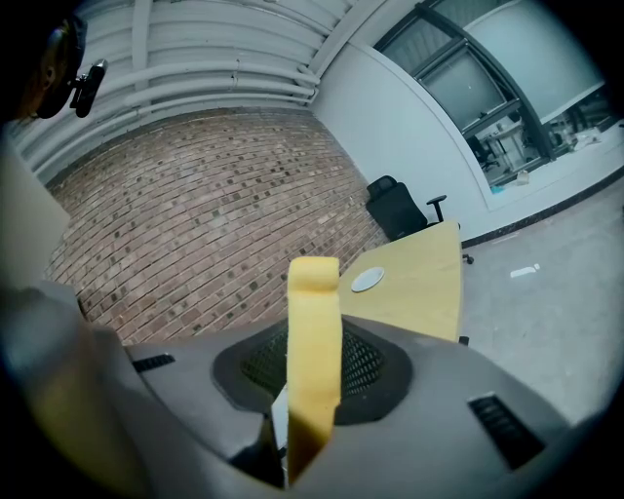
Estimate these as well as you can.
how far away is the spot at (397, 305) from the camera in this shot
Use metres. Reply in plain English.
The depth of the spot at (397, 305) is 0.352 metres.
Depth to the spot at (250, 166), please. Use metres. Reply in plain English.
The spot at (250, 166) appears at a camera distance of 0.969 metres.
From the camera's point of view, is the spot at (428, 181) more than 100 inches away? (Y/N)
N
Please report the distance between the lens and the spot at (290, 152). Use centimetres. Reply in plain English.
In this image, the depth of the spot at (290, 152) is roughly 121.5 centimetres.
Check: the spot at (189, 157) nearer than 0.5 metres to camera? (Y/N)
N
